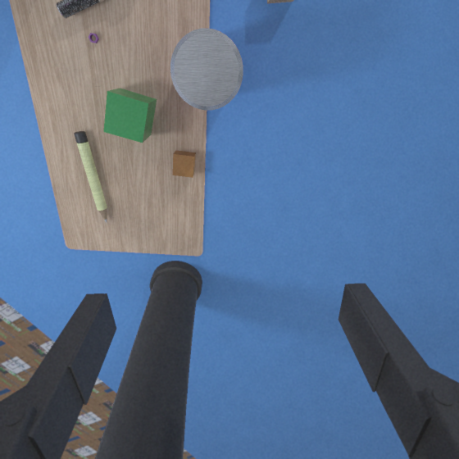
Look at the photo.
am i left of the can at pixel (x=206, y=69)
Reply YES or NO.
NO.
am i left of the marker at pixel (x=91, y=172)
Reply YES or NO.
NO.
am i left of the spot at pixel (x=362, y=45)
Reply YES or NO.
YES.
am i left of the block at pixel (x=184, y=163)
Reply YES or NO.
NO.
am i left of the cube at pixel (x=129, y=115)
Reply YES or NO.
NO.
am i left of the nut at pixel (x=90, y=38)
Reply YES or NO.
NO.
